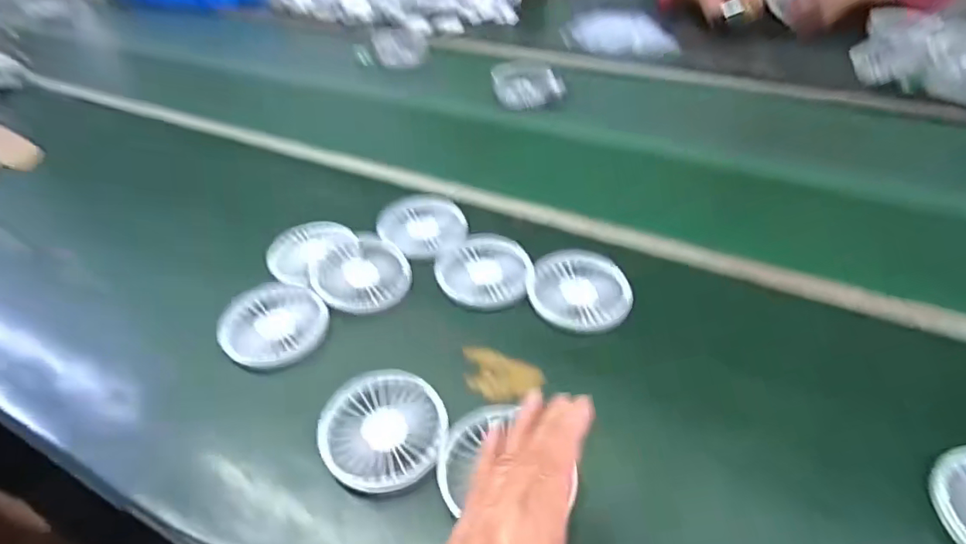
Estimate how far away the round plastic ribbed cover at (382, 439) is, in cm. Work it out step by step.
Opposite edges: (316, 427), (448, 427)
Actual size ≈ 9.6 cm
Size in pixels = 448 - 316 = 132 px
Focal length ≈ 550 px
Distance from the camera = focal length * actual size / size in pixels = 550 * 9.6 / 132 = 40.0 cm
